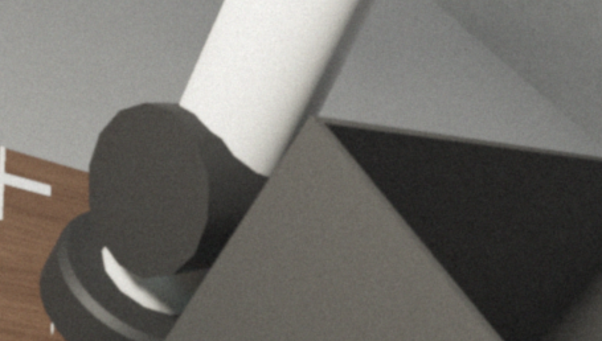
Of the spot at pixel (155,98) and the spot at pixel (167,327), which lies nearer to the camera?
The spot at pixel (167,327).

Which one is farther, camera-wise: the spot at pixel (224,128) or the spot at pixel (76,209)?
The spot at pixel (76,209).

Depth ordering question: the spot at pixel (185,97) in front of the spot at pixel (180,69) relative to the camera?
Yes.

Can you tell if the spot at pixel (208,222) is more than 600 millimeters away from the camera?
No.

